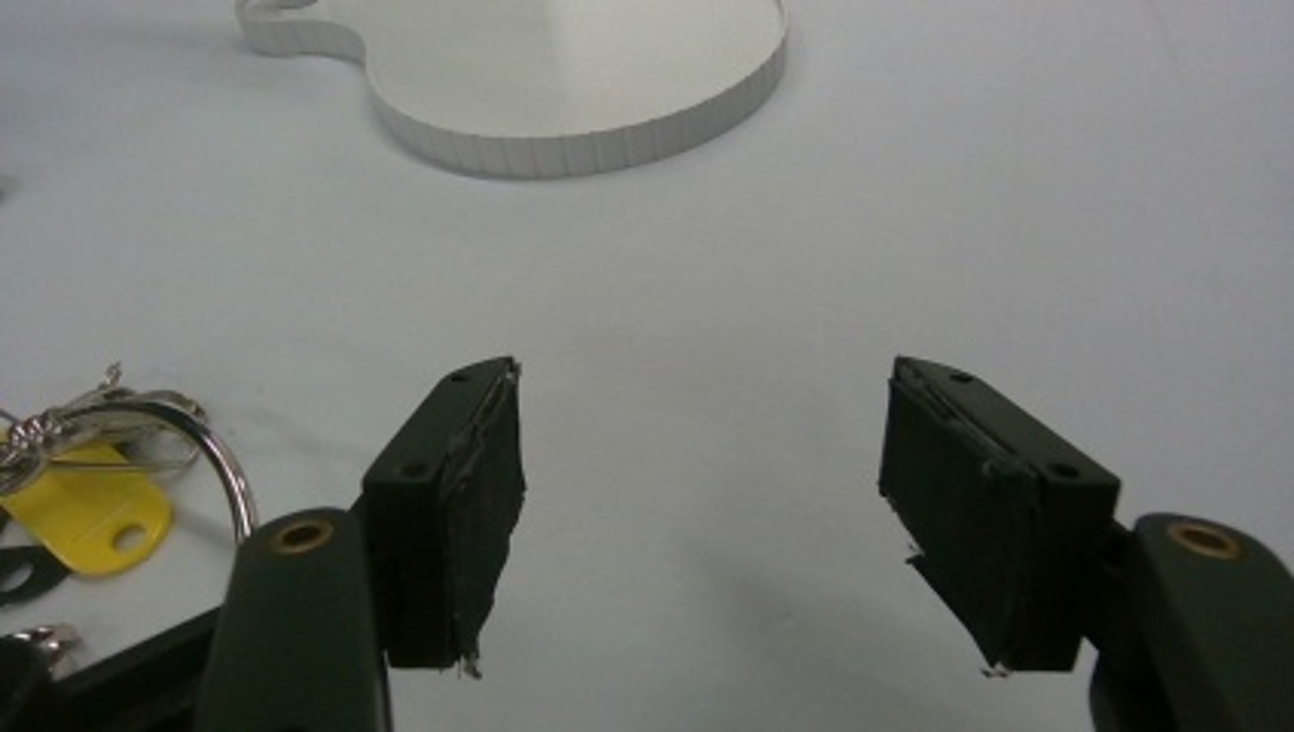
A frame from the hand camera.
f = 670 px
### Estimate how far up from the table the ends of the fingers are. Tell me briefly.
I'd estimate 4 cm.

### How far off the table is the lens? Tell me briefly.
The camera is at 14 cm.

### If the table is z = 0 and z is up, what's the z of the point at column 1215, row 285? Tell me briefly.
Its height is 0 cm.

